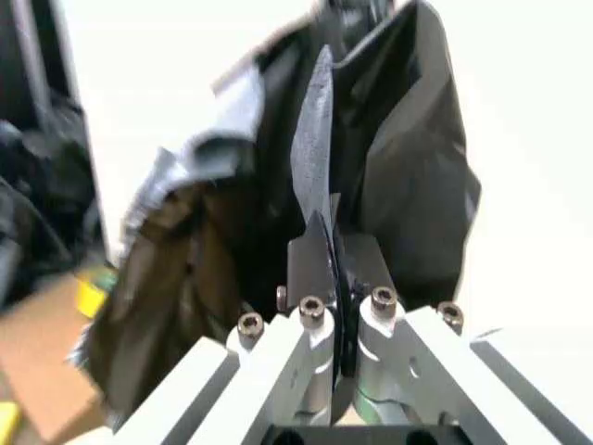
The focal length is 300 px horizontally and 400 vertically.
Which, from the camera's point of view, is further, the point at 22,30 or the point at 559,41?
the point at 22,30

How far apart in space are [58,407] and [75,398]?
0.024 m

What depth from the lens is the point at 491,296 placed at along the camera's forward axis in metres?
0.314

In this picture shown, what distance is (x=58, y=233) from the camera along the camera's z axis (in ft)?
2.539

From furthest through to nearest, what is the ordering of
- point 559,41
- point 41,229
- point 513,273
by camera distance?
point 41,229, point 513,273, point 559,41

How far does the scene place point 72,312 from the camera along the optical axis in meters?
0.638

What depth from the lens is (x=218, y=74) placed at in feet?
1.409

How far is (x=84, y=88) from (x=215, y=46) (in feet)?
1.227

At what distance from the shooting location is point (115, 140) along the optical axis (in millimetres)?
602

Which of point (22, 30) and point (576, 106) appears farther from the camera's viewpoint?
point (22, 30)

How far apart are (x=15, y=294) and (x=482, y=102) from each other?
0.887 m

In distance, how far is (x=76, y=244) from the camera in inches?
32.21

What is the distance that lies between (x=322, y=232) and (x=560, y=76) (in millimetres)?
251

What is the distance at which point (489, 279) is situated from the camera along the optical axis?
0.310m

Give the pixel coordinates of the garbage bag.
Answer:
(408, 157)

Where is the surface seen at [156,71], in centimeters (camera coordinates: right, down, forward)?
(-22.2, -18.4, 48.4)

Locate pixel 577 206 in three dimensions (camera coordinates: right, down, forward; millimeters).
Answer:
(243, -12, 257)

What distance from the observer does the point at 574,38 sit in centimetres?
23.0
